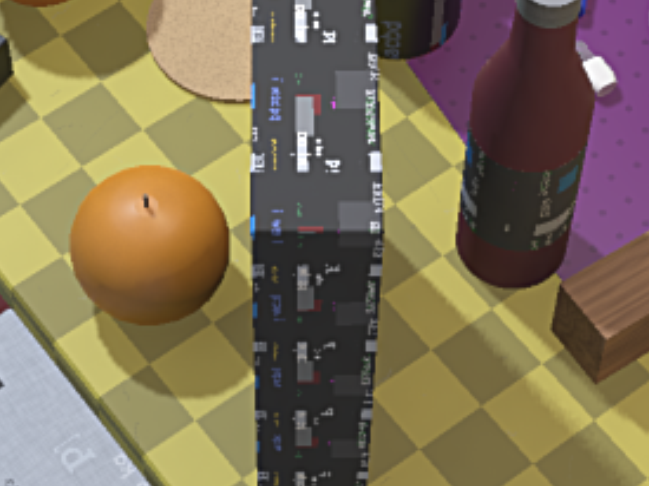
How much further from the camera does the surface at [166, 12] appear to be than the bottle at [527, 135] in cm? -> 21.0cm
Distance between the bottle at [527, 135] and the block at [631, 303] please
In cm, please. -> 11.8cm
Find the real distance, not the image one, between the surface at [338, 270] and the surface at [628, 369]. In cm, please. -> 31.4cm
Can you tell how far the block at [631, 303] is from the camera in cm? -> 117.2cm
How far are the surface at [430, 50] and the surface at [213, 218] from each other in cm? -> 19.7cm
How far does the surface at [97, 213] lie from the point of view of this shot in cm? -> 116.9cm
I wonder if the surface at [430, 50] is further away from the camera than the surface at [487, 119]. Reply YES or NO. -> YES
